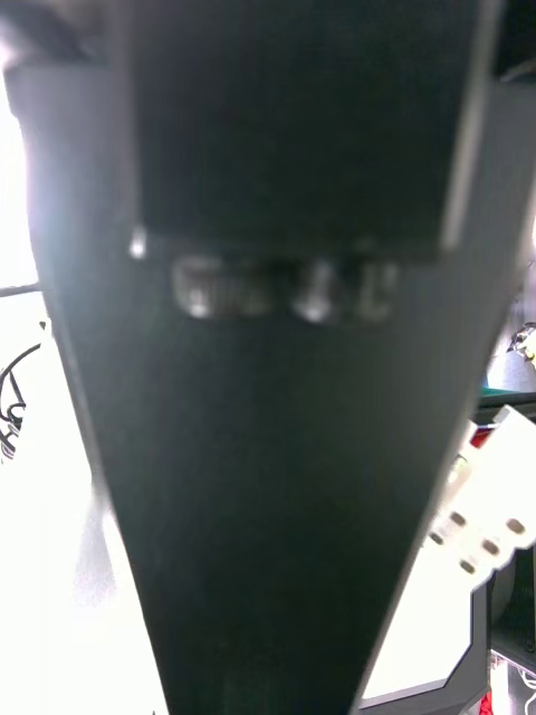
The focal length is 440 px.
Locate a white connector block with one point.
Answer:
[482,506]

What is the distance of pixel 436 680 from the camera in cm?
22.9

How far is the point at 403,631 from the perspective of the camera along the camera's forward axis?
22.6 centimetres

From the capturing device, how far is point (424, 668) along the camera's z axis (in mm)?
226

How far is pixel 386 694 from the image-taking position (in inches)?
8.56
